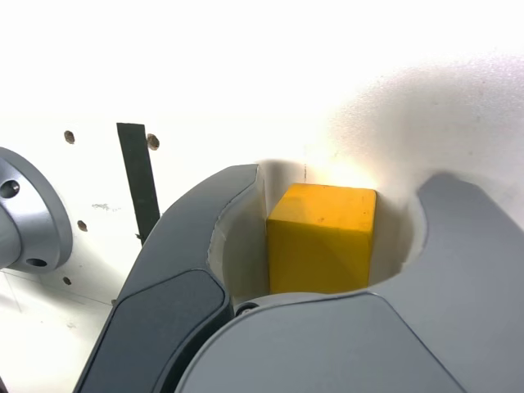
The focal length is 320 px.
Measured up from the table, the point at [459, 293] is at 0.088 m.
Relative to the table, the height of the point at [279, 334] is 0.105 m.
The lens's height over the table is 0.145 m.
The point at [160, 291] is 0.100 m above the table.
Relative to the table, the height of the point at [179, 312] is 0.104 m.
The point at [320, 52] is 0.000 m above the table.
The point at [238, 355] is 0.111 m above the table.
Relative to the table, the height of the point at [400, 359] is 0.104 m.
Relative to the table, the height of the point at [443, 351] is 0.101 m.
